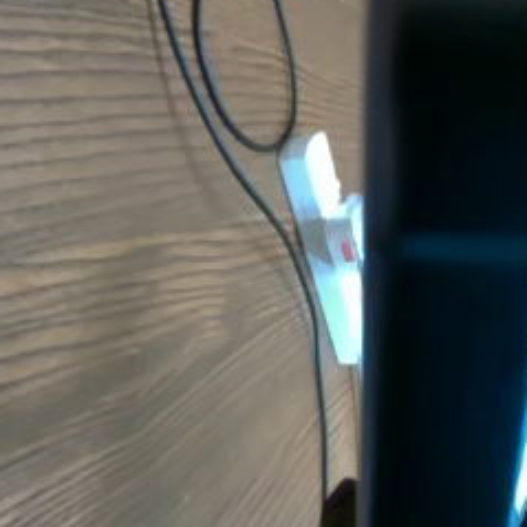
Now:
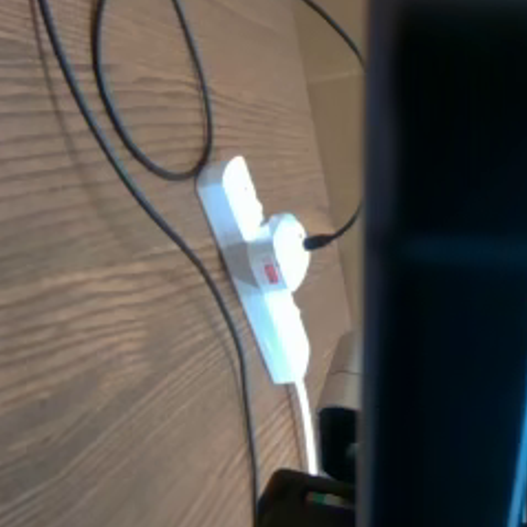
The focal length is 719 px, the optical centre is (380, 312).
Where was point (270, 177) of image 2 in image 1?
[347, 157]
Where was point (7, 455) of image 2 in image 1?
[98, 406]
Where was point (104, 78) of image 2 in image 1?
[203, 44]
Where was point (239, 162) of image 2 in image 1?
[321, 139]
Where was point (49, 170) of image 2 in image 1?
[149, 131]
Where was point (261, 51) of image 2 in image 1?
[343, 31]
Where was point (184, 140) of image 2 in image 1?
[270, 112]
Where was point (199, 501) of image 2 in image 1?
[265, 472]
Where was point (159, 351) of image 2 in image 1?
[238, 320]
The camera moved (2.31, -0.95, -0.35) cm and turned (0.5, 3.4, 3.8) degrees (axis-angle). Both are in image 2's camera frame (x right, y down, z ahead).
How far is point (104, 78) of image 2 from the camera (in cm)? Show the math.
In image 1: (203, 44)
Lens distortion: small
Without the rotation = (203, 44) rotated by (-0.5, -3.4, -3.8) degrees = (140, 60)
Parallax in x = 140 - 104 = 36 px
Pixels from centre = 140 - 380 = -240 px
Depth = (focal length * move right - pixels from centre * move ahead) / parallax = (719 * 2.31 - (-240) * (-0.35)) / 36 = (1660.89 - 84) / 36 = 1576.89 / 36 = 43.8 cm
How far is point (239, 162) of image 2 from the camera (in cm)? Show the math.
In image 1: (321, 139)
Lens distortion: small
Without the rotation = (321, 139) rotated by (-0.5, -3.4, -3.8) degrees = (267, 150)
Parallax in x = 267 - 239 = 28 px
Pixels from centre = 267 - 380 = -113 px
Depth = (focal length * move right - pixels from centre * move ahead) / parallax = (719 * 2.31 - (-113) * (-0.35)) / 28 = (1660.89 - 39.55) / 28 = 1621.34 / 28 = 57.9 cm
